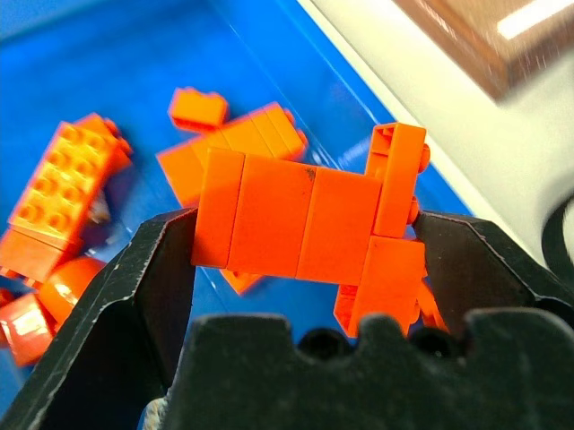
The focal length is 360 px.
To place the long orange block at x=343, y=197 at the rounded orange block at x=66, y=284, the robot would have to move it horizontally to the left in the image.
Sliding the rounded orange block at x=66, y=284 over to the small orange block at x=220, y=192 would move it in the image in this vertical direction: up.
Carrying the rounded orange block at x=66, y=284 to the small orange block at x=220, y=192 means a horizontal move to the right in the frame.
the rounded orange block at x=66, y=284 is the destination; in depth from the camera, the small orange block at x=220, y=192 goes farther
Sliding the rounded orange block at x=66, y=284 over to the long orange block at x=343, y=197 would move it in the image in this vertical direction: up.
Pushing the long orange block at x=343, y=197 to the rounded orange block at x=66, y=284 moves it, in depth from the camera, farther
